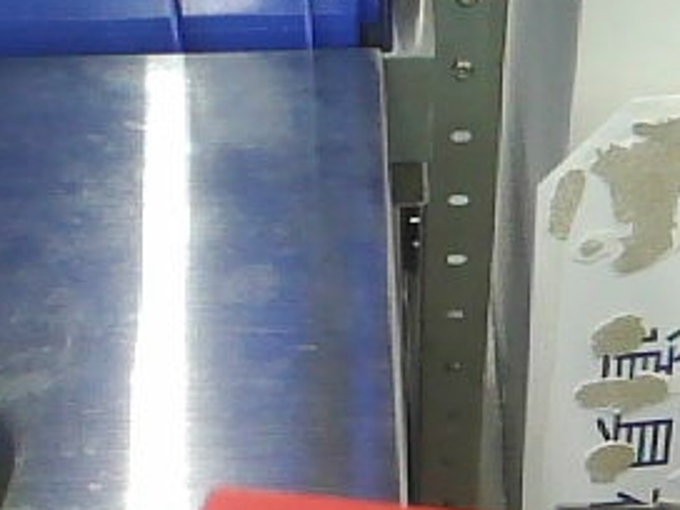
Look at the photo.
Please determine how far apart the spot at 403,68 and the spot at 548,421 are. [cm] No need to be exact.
Around 48cm

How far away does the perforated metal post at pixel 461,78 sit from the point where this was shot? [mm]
Around 773mm

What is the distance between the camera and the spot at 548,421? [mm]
Around 1018mm

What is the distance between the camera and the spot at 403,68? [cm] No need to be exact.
Around 62cm

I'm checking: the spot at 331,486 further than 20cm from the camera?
Yes

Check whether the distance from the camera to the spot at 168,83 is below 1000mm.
Yes

